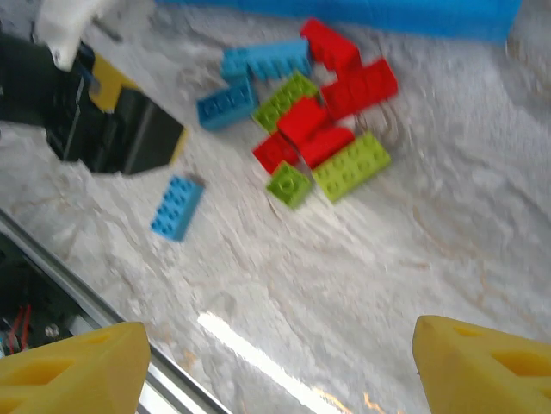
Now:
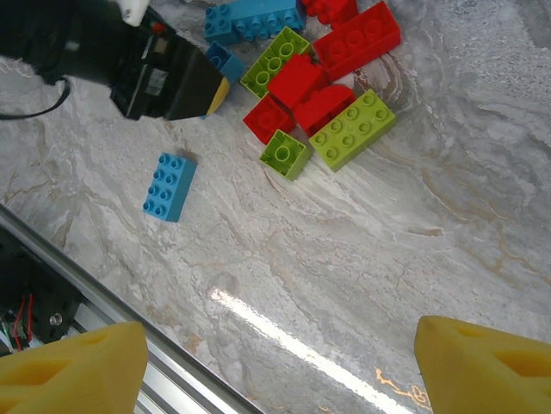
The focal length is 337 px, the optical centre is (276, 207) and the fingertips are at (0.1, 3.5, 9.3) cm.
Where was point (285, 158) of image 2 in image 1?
[288, 188]
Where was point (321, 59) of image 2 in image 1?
[327, 102]
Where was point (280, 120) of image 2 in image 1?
[285, 154]
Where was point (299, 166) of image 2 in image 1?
[300, 196]
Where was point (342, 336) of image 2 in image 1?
[333, 360]
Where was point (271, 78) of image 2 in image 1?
[280, 116]
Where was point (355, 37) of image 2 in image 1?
[358, 86]
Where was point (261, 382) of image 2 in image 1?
[252, 402]
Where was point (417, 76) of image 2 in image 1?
[412, 124]
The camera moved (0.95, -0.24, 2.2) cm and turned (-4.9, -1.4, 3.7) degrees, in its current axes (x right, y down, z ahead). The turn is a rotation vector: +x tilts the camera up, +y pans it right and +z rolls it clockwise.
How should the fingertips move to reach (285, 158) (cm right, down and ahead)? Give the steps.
Match in image 1: (288, 188)
Lens distortion: small
Corrected for the turn = (288, 188) rotated by (4.9, 1.4, -3.7) degrees = (294, 158)
Parallax in x = 294 - 285 = 9 px, too small to triangulate
Depth by eye ≈ 29.4 cm
Right of the camera = (x - centre x) × depth / focal length = (285 - 276) × 29.4 / 337 = 0.8 cm
Down from the camera = (y - centre y) × depth / focal length = (158 - 207) × 29.4 / 337 = -4.3 cm
From the fingertips = (right, down, depth) - fingertips = (0.8, -4.3, 29.4) - (0.1, 3.5, 9.3) = (0.7, -7.8, 20.1) cm
If I closed now, would that point be between the fingertips? no
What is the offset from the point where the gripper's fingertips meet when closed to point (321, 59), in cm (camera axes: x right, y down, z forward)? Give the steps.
Match in image 1: (327, 102)
Lens distortion: small
Corrected for the turn = (327, 102) rotated by (4.9, 1.4, -3.7) degrees = (329, 65)
Parallax in x = 329 - 321 = 8 px, too small to triangulate
Depth by eye ≈ 28.1 cm
Right of the camera = (x - centre x) × depth / focal length = (321 - 276) × 28.1 / 337 = 3.8 cm
Down from the camera = (y - centre y) × depth / focal length = (59 - 207) × 28.1 / 337 = -12.3 cm
From the fingertips = (right, down, depth) - fingertips = (3.8, -12.3, 28.1) - (0.1, 3.5, 9.3) = (3.7, -15.8, 18.8) cm
If I closed now, would that point be between the fingertips? no
